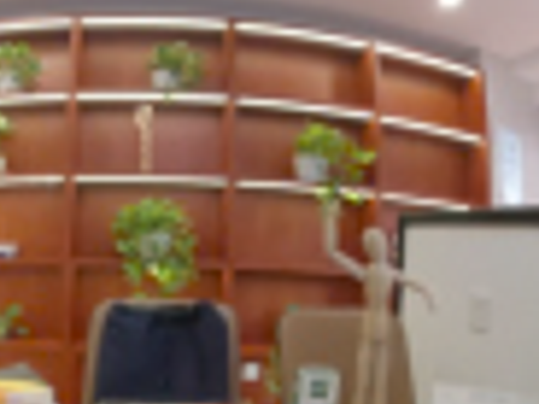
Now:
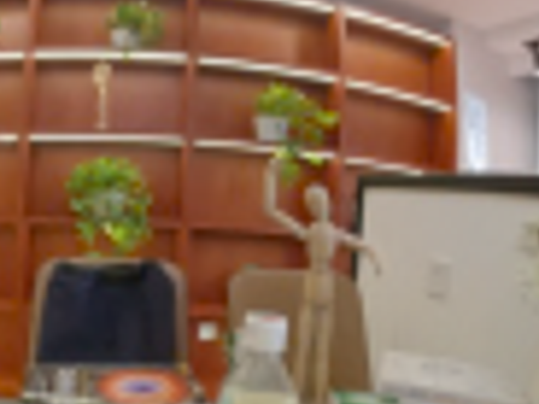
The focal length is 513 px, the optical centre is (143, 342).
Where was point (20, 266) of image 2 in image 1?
[67, 307]
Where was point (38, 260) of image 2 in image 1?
[87, 301]
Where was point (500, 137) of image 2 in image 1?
[532, 166]
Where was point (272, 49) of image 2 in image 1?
[308, 88]
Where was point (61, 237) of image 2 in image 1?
[106, 278]
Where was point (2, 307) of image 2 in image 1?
[50, 347]
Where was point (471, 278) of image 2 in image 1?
[511, 310]
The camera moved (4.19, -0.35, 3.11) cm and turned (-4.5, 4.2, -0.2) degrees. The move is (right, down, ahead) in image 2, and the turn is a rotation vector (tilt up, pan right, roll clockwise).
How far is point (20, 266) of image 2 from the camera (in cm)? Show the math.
In image 1: (67, 307)
Lens distortion: small
With the camera's turn undone = (67, 307) rotated by (4.5, -4.2, 0.2) degrees = (27, 265)
Shift in x = 27 - 20 = 7 px, too small to triangulate
Estimated depth ≈ 256.7 cm
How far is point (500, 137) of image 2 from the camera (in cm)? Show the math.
In image 1: (532, 166)
Lens distortion: too large to triangulate
Estimated depth ≈ 233.4 cm
